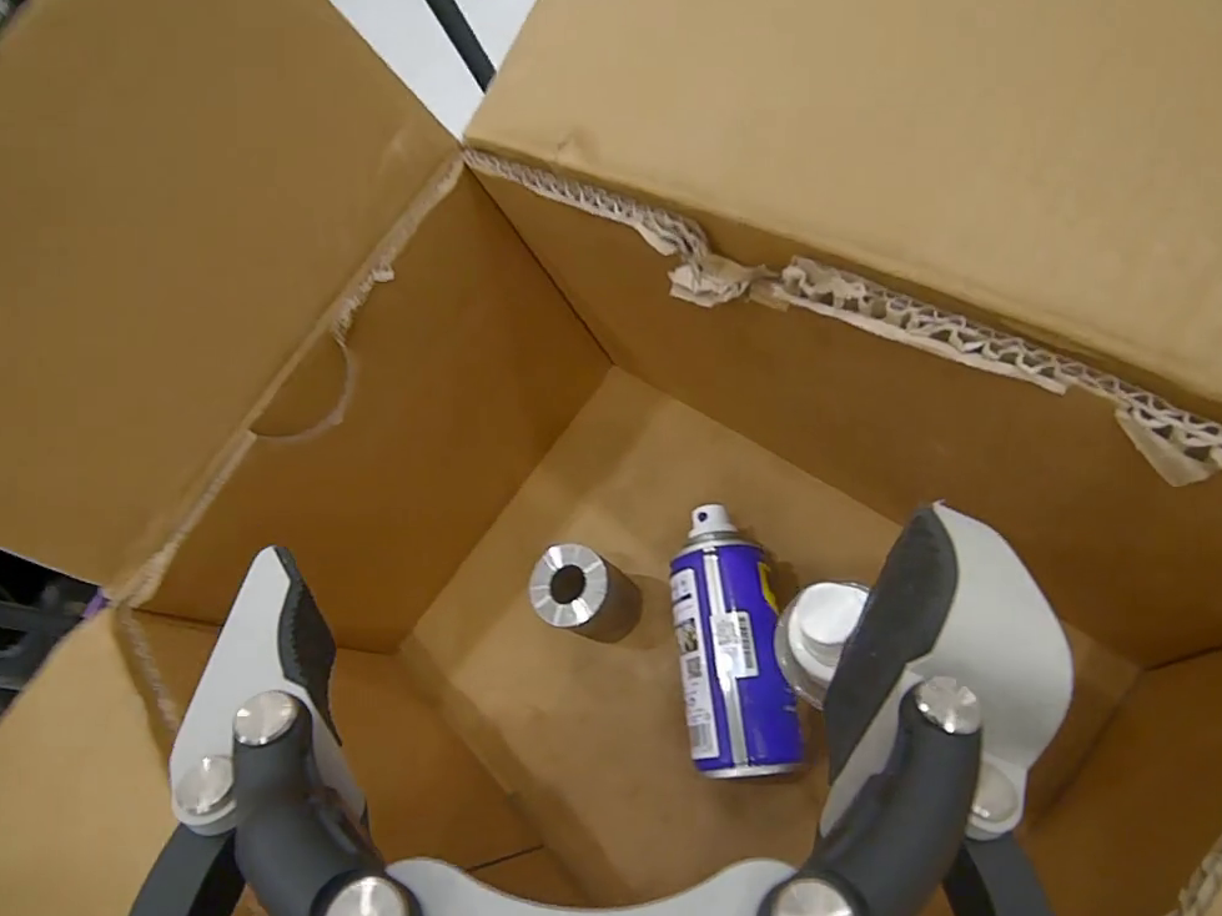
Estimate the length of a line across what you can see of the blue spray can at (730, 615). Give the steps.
Real size: about 10.9 cm
Endpoints: (717, 504), (750, 778)
Size in pixels = sqrt((750 - 717)^2 + (778 - 504)^2) = 276 px
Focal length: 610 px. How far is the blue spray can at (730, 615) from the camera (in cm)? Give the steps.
Distance = focal length * real size / size in pixels = 610 * 10.9 / 276 = 24.1 cm
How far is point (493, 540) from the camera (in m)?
0.35
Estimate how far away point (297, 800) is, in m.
0.07
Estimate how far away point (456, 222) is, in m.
0.25
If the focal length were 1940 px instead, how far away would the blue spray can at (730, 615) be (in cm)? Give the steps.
Distance = focal length * real size / size in pixels = 1940 * 10.9 / 276 = 76.6 cm
